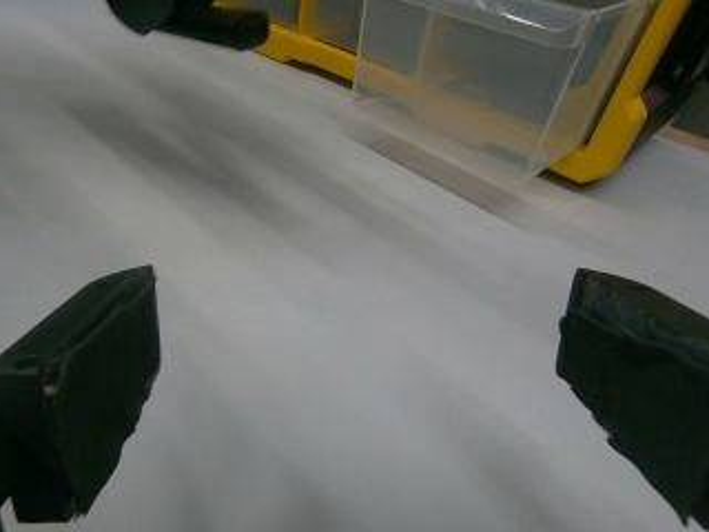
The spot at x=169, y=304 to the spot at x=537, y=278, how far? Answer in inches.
6.3in.
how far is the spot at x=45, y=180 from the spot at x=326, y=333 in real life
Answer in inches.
6.6in.
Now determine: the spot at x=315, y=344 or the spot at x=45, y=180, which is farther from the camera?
The spot at x=45, y=180.
